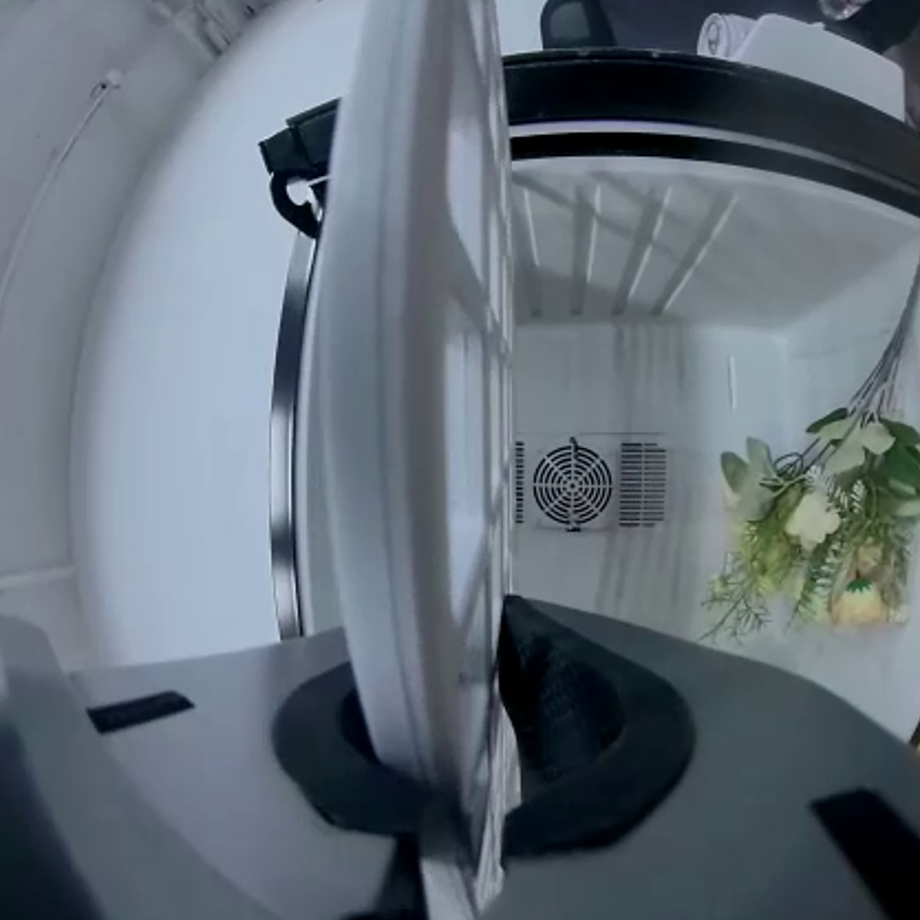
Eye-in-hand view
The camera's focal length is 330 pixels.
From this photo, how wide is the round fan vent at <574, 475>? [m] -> 0.08 m
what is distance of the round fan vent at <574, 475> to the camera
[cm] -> 33 cm
